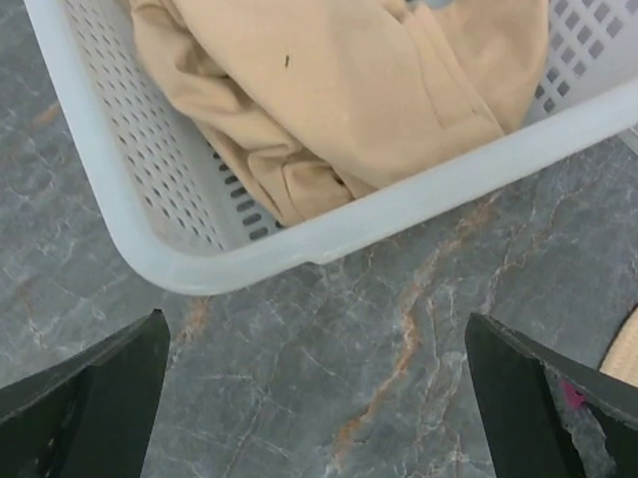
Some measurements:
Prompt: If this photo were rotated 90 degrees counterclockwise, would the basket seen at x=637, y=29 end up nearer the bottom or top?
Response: top

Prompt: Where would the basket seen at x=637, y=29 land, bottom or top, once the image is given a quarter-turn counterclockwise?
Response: top

